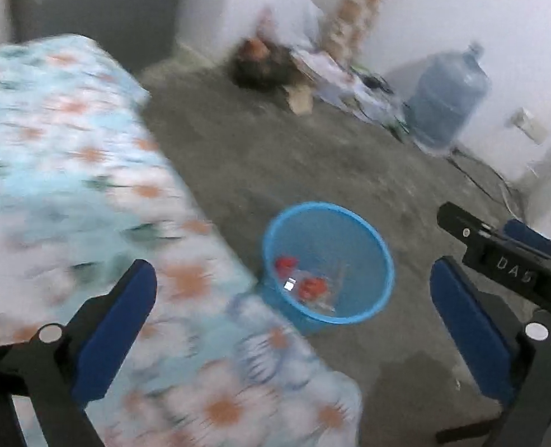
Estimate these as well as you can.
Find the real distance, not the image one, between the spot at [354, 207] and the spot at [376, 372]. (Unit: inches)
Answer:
19.2 in
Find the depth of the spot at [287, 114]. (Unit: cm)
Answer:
116.9 cm
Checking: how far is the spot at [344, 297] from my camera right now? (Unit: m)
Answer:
0.730 m
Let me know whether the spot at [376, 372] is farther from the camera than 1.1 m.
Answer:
No
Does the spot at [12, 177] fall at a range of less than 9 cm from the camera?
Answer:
No
